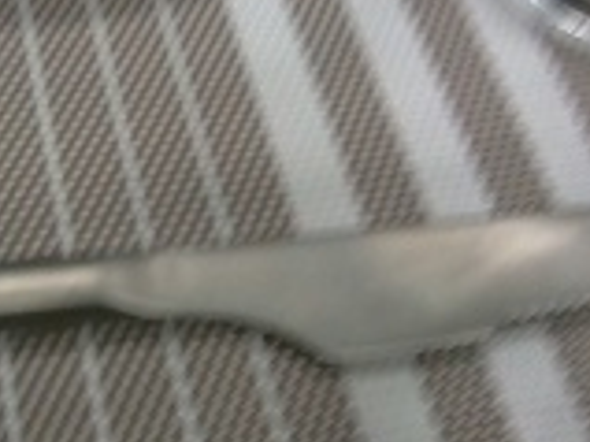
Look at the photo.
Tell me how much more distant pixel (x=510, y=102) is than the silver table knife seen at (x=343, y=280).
1 in
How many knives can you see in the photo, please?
Just one knife.
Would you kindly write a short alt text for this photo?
Silver table knife on a striped woven surface
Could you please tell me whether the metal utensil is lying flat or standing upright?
It is lying flat on the striped surface.
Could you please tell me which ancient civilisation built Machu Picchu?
Machu Picchu was built by the Inca civilisation.
